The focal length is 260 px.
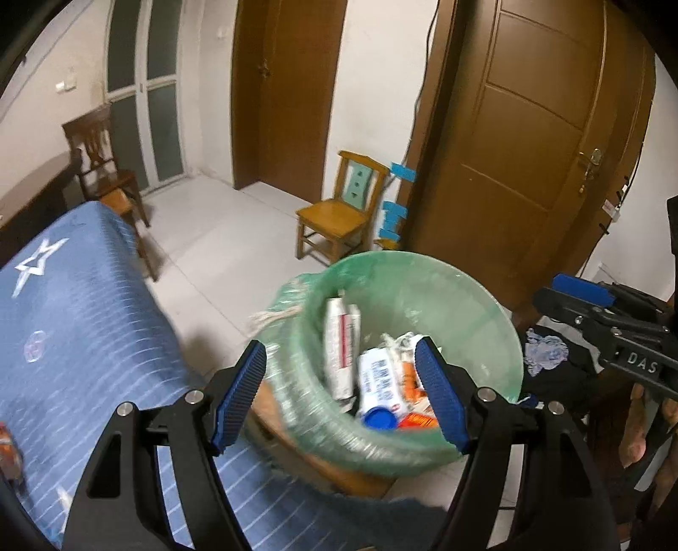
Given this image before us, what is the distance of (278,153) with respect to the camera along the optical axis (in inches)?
67.66

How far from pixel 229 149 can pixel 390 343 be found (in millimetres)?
1968

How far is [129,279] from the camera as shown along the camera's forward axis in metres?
0.220

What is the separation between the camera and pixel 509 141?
34.76 inches

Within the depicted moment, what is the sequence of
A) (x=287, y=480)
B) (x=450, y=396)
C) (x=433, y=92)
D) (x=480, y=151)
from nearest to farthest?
(x=450, y=396) → (x=287, y=480) → (x=433, y=92) → (x=480, y=151)

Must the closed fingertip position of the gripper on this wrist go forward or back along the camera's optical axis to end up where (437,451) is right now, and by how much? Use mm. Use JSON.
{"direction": "forward", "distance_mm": 30}

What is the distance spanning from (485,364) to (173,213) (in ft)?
6.607

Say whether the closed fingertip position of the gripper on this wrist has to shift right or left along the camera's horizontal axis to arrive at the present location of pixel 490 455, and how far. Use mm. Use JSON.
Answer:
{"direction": "right", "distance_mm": 38}

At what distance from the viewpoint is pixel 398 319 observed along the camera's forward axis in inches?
14.22

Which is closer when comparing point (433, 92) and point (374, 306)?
point (374, 306)

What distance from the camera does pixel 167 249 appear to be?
1316 mm

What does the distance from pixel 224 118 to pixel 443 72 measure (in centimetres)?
155.4

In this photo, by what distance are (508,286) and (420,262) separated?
1.258m

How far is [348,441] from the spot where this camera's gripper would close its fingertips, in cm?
9.7

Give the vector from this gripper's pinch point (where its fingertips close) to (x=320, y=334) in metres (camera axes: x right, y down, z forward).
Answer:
(-0.023, 0.023, 0.150)

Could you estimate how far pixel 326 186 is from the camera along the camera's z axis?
139.1cm

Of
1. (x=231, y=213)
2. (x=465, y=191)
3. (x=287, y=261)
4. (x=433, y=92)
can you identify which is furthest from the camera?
(x=231, y=213)

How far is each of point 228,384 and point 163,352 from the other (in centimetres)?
14.1

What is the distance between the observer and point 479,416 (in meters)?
0.065

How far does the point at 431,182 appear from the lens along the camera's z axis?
1246 mm

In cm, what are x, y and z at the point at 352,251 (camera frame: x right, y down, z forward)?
(5.6, -15.3, 135.6)

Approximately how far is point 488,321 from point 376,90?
3.599 feet

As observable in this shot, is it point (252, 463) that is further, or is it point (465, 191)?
point (465, 191)

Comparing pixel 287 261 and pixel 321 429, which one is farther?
pixel 287 261

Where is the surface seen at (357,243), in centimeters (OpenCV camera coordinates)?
(8.6, -20.2, 141.7)

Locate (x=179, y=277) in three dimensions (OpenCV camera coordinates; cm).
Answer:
(-84.9, -1.7, 118.1)

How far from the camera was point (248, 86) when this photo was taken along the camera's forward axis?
1.375 meters
